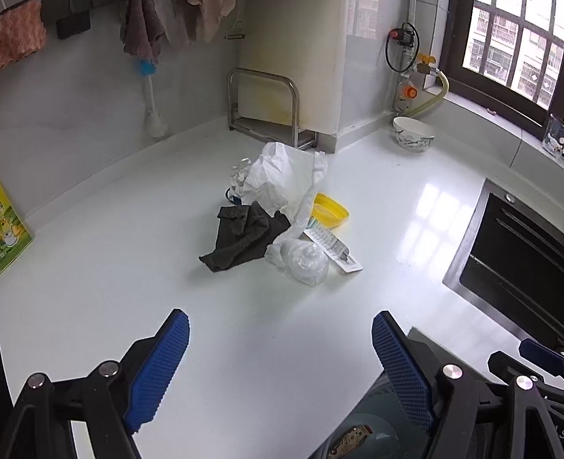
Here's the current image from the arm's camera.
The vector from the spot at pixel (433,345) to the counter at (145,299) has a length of 14.8 in.
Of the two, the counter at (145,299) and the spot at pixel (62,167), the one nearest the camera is the counter at (145,299).
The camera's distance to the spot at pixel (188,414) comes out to 9.0 in.
